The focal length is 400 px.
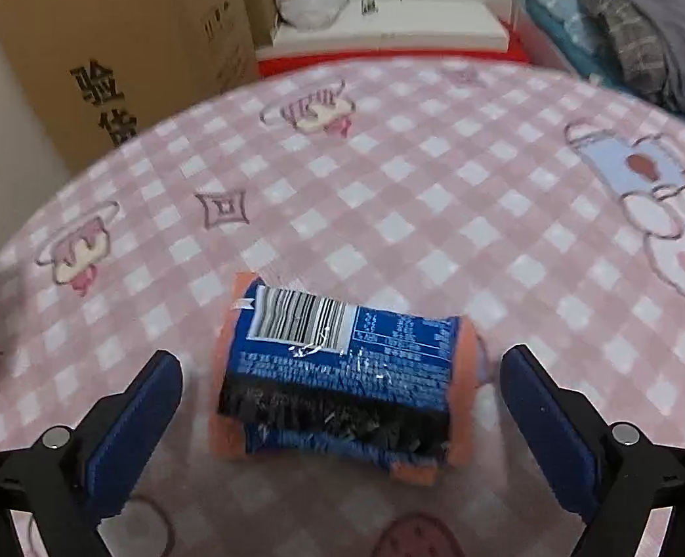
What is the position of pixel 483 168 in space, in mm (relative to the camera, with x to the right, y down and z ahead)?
(64, -49, 170)

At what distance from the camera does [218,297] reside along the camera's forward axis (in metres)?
0.146

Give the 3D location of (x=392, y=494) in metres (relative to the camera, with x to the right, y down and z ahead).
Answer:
(0.014, 0.063, 0.105)

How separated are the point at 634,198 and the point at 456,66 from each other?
0.443 ft

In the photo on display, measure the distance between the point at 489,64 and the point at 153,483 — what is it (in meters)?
0.279

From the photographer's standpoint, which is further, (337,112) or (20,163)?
(20,163)

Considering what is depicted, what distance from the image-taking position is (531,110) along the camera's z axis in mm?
192

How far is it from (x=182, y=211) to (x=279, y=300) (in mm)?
85

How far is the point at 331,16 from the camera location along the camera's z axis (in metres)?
0.946

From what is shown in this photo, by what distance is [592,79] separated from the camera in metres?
0.696

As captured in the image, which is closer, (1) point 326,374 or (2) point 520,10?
(1) point 326,374

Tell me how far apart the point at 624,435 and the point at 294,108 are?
8.24 inches

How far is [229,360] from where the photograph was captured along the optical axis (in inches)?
4.38

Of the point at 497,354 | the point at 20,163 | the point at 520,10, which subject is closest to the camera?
the point at 497,354

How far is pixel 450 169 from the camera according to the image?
0.171 m

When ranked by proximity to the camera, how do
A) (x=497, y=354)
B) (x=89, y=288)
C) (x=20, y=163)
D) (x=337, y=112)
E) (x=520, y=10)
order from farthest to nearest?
(x=520, y=10), (x=20, y=163), (x=337, y=112), (x=89, y=288), (x=497, y=354)

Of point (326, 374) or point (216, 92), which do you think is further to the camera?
point (216, 92)

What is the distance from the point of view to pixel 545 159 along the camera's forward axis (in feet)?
0.558

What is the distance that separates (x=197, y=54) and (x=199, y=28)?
5.2 cm

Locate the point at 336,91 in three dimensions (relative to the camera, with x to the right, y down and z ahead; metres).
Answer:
(-0.003, -0.106, 0.212)

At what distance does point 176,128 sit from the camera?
0.691 ft

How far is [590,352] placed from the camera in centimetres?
11.9

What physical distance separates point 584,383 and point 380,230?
95 millimetres
